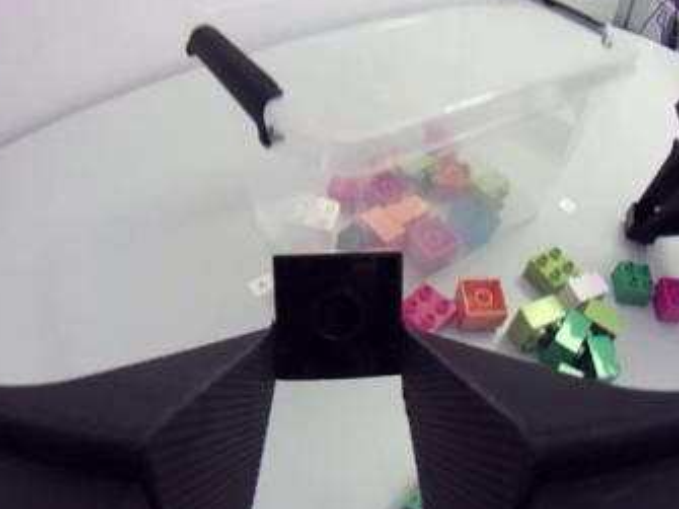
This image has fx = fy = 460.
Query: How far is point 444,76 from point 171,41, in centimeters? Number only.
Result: 36.9
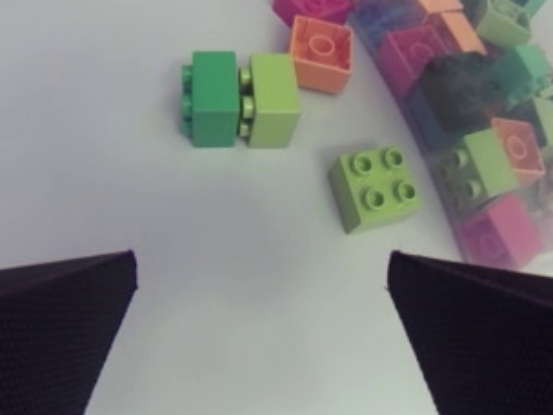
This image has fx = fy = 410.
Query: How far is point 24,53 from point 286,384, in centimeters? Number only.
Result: 21.4
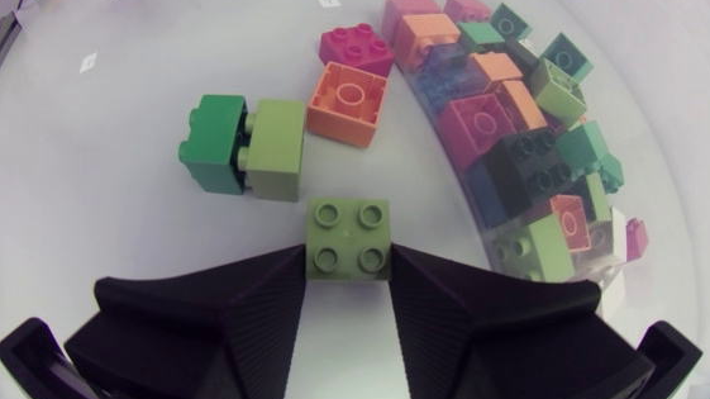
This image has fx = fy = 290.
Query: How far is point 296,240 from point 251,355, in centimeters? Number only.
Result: 7.5
